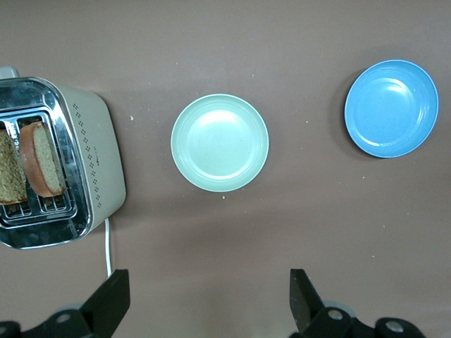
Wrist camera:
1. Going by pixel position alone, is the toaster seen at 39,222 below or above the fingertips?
above
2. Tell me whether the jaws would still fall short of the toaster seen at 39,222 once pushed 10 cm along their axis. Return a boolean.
true
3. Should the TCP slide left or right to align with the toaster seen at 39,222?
left
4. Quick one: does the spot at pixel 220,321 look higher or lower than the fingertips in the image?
lower
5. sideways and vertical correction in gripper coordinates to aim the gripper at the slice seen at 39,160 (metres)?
0.236 left, 0.061 up
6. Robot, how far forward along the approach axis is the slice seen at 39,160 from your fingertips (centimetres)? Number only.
19.5
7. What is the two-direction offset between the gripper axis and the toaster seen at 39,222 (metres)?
0.271 left, 0.034 down
